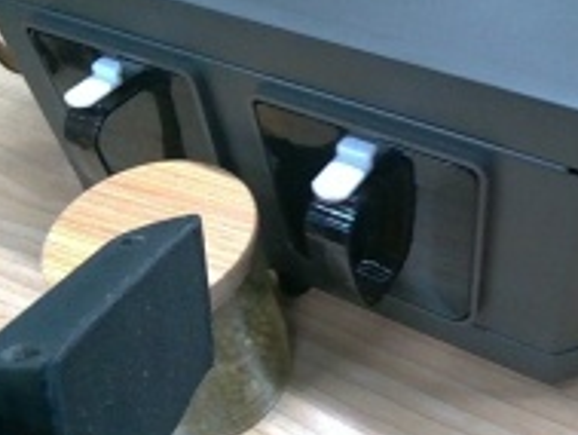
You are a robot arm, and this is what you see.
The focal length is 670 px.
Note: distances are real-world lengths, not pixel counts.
measured distance the spot at pixel [29, 369] to the spot at pixel [469, 356] ... 0.21 meters
the jar at [252, 350] depth estimate ... 0.23 meters
the spot at pixel [29, 369] distance to camera ... 0.07 meters
